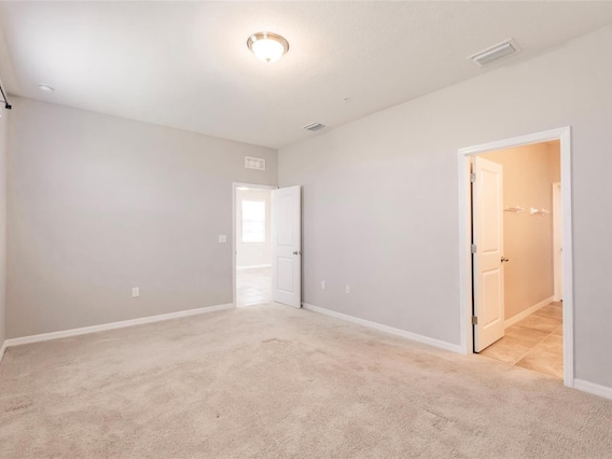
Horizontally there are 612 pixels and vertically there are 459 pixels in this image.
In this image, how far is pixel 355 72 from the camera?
9.95 feet

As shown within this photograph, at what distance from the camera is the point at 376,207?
4.08 m

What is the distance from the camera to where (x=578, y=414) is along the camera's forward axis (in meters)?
2.13

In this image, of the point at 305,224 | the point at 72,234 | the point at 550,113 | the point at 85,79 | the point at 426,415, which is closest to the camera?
the point at 426,415

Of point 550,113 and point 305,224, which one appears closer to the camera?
point 550,113

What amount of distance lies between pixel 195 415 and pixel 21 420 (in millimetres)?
1145

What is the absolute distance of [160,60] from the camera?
9.26ft

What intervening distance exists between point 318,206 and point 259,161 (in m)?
1.50

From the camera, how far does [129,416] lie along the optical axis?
2188 mm

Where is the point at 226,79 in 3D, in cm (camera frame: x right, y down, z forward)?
(-79, -150, 317)

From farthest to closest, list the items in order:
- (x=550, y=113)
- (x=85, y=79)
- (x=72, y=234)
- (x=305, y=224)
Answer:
(x=305, y=224), (x=72, y=234), (x=85, y=79), (x=550, y=113)

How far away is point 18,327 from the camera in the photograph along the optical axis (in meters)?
3.65

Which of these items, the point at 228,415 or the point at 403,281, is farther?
the point at 403,281

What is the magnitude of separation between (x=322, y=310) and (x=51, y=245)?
365 cm

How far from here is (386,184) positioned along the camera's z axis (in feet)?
13.0

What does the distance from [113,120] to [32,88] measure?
90 cm

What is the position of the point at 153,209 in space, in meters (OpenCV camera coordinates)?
(-2.19, -0.29, 4.58)

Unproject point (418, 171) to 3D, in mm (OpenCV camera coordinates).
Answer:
(1306, -667, 3614)

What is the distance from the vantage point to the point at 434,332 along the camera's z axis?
3451mm

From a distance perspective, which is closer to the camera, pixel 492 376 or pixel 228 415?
pixel 228 415

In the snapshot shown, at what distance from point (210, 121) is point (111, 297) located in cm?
273

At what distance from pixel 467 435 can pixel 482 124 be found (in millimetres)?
2688

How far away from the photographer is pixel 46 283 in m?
3.80
